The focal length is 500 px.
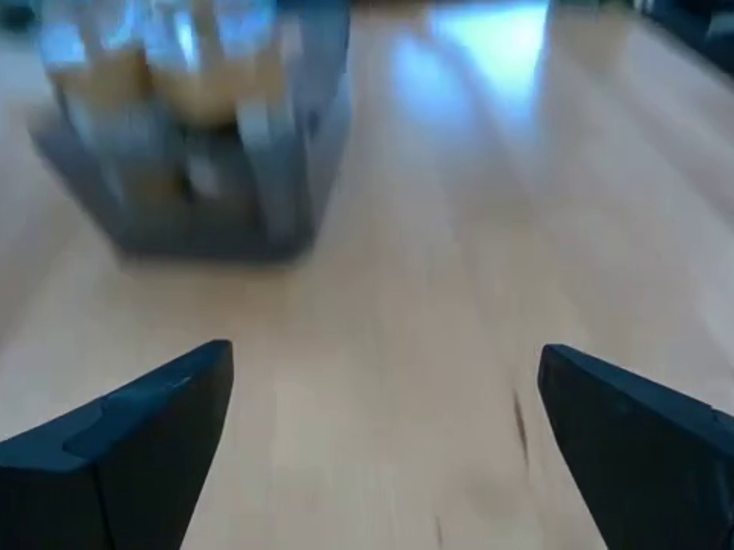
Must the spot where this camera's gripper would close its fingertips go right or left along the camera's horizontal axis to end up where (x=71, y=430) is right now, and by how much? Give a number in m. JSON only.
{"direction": "left", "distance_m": 0.044}

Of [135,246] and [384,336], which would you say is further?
[135,246]

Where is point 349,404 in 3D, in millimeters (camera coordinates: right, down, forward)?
(-7, 53, 202)

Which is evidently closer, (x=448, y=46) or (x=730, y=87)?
(x=730, y=87)

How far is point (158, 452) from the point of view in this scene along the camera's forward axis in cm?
7.1

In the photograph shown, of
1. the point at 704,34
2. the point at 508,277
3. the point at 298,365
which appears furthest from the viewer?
the point at 704,34

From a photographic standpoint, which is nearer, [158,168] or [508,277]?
[158,168]

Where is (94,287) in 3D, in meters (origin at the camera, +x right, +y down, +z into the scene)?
(-0.150, 0.007, 0.264)

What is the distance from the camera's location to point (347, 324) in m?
0.233

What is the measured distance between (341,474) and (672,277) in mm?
181

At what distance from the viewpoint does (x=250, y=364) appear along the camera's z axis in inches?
8.66

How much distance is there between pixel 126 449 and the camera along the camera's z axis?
6.2cm

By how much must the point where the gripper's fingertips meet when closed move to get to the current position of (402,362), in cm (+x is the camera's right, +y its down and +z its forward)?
(1.1, 1.8, 10.6)

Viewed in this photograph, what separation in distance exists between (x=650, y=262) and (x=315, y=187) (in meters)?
0.174

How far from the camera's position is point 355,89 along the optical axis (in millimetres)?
417

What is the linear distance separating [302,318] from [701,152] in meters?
0.268

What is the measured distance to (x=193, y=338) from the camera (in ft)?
0.763

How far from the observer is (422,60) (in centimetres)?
44.9

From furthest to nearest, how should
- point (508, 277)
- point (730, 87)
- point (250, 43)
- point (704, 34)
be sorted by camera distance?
point (704, 34) > point (730, 87) > point (508, 277) > point (250, 43)

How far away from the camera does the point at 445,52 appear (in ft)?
1.507

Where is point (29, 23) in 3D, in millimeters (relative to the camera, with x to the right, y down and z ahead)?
(-298, -222, 421)

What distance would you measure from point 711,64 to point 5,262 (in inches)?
20.70

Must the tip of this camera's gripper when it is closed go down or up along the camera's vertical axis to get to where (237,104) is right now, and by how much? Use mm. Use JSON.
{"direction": "up", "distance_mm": 91}

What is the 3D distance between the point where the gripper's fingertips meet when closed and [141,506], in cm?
5.7

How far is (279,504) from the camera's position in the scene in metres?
0.174

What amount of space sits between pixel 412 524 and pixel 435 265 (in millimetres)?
129

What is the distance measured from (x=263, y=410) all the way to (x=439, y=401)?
0.072m
